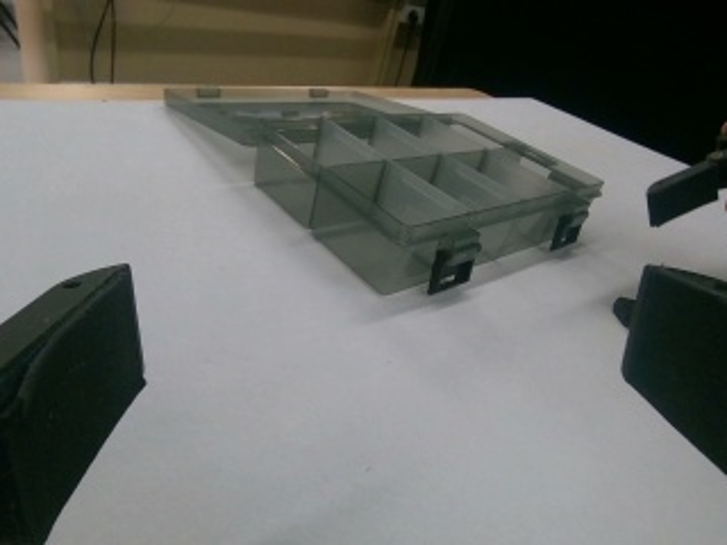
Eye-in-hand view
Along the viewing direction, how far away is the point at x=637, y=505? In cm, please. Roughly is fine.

It's 18 cm away.

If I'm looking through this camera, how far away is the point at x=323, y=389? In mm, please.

I'd say 185 mm.

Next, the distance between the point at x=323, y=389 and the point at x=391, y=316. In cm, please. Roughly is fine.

Straight line: 6 cm.

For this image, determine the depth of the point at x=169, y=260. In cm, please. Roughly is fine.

The depth is 23 cm.

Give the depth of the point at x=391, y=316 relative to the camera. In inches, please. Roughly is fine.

Close to 9 in.

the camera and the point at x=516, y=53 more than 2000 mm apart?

no

